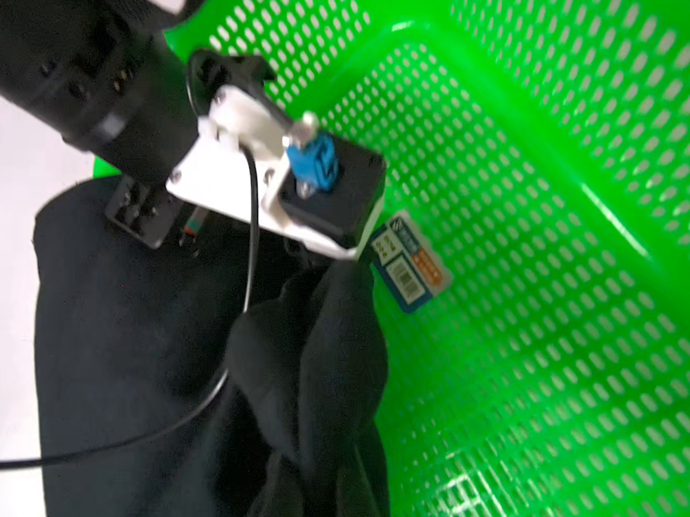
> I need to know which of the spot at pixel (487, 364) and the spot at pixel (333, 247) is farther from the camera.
spot at pixel (487, 364)
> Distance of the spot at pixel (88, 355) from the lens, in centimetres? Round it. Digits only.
16
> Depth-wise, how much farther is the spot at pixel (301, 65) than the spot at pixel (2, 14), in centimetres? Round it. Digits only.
16
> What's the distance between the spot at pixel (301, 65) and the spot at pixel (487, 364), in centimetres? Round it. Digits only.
22
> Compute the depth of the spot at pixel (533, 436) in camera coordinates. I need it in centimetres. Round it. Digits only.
19
